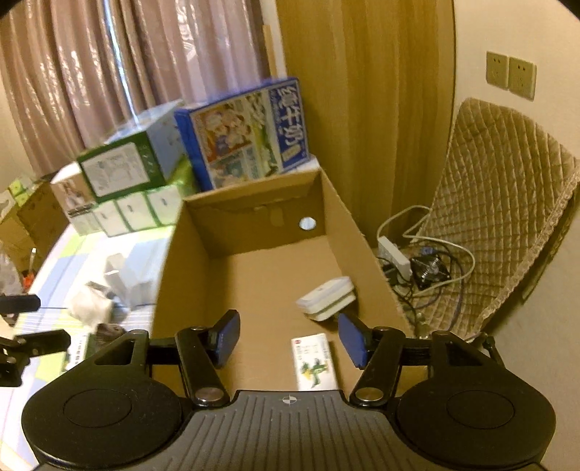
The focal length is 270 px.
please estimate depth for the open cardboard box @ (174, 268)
11.9 inches

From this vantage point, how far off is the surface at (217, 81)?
50.5 inches

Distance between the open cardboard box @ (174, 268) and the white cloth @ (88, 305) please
8.7 inches

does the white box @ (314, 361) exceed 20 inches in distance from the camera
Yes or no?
no

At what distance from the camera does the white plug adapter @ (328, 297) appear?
12.1 inches

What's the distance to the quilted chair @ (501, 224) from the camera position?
19.6 inches

